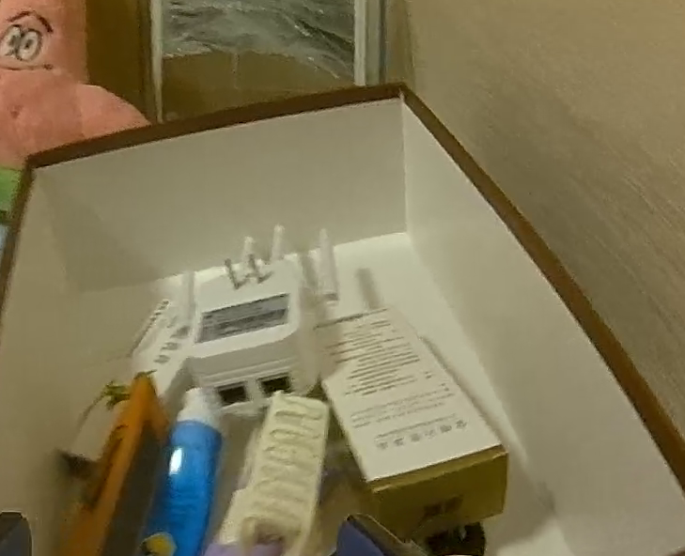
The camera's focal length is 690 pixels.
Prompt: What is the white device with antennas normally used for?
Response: Extending a Wi-Fi signal.

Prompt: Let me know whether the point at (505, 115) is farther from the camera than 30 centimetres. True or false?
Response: true

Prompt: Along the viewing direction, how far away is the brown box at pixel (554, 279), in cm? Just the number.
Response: 29.6

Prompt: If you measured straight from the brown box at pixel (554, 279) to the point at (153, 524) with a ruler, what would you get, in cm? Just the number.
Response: 21.7

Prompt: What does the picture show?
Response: An open white-walled box with a brown rim holds a white plug-in device with antennas, a blue tube or bottle, a small carton and other items, with a pink plush toy behind it.

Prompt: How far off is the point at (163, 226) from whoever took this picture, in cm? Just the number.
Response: 45.9

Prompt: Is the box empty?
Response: No, there are several items inside it.

